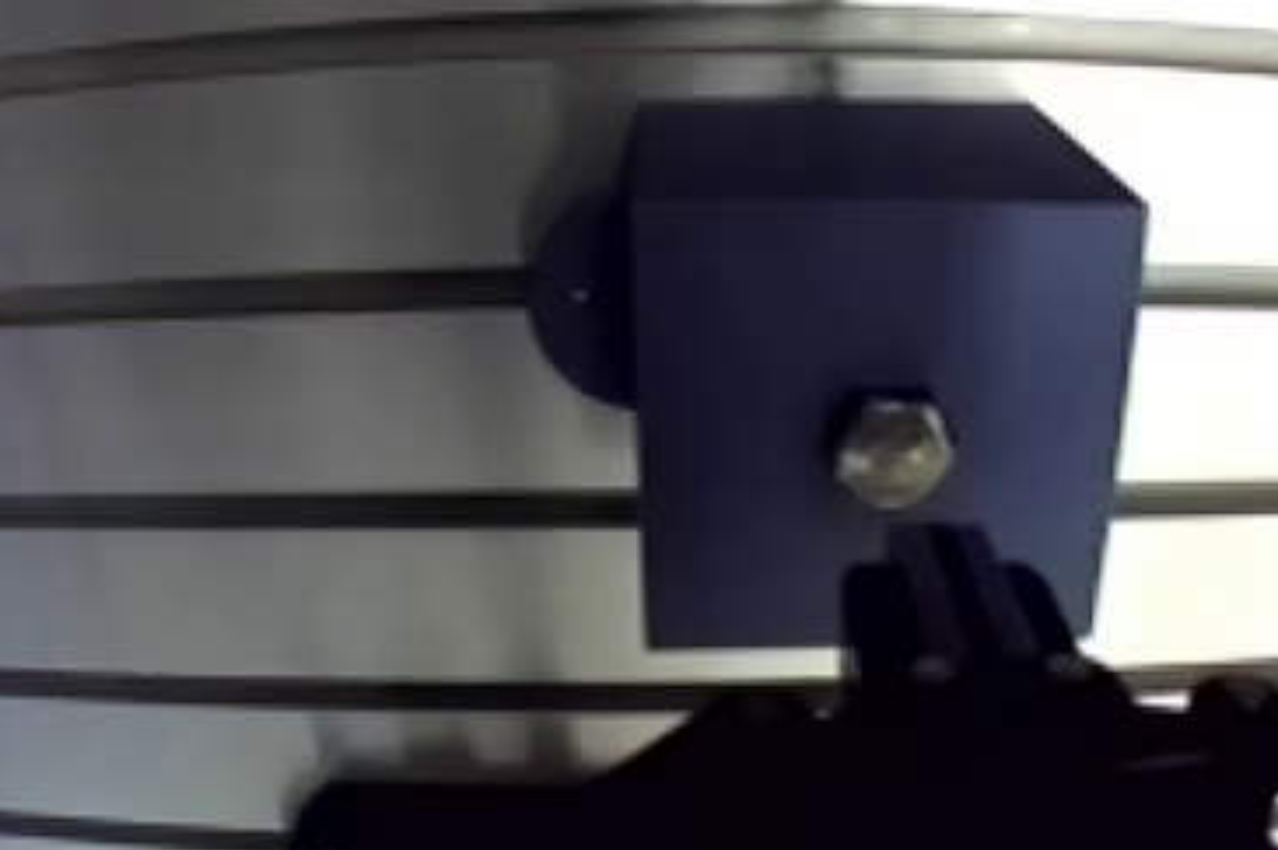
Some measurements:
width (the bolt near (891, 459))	0.6 in
